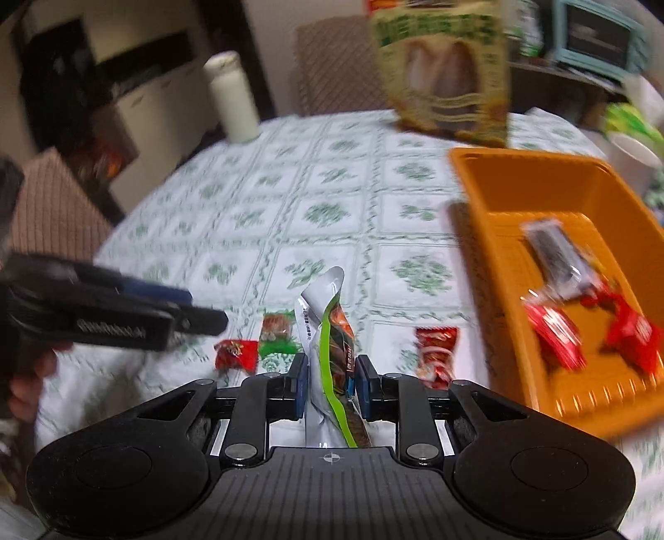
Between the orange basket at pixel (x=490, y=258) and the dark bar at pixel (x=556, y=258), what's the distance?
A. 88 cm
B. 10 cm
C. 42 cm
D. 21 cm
B
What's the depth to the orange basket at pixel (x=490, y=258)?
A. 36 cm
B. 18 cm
B
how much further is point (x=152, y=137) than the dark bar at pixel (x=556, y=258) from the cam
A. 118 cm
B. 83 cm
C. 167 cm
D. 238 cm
C
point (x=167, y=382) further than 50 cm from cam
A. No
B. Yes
A
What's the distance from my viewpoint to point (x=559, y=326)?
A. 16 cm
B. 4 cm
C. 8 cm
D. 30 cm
A
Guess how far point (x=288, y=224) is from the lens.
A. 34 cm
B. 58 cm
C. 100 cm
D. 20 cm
A
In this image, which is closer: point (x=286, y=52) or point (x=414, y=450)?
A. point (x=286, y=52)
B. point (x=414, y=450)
B
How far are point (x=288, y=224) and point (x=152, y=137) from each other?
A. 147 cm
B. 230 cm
B
